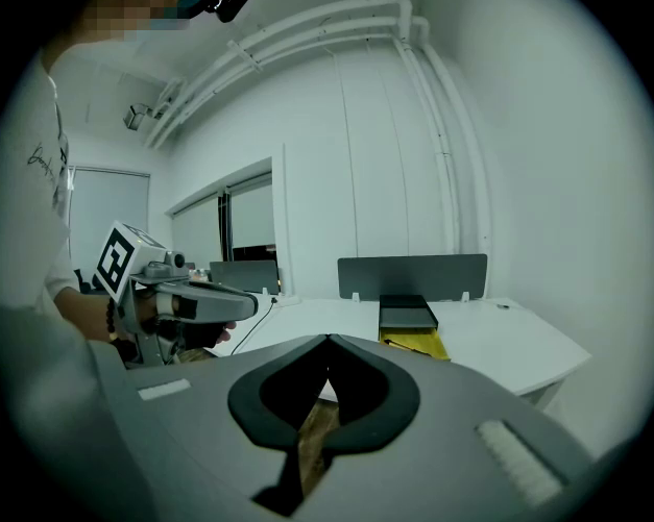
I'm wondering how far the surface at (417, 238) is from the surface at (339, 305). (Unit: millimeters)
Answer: Approximately 583 millimeters
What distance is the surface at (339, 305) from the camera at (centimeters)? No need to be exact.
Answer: Approximately 83 centimeters
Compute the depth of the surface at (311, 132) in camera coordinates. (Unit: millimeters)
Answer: Approximately 914 millimeters
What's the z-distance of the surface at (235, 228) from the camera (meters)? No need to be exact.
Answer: Approximately 1.44 meters
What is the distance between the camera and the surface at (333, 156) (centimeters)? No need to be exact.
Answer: Approximately 90 centimeters
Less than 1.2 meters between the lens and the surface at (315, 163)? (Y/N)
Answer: Y
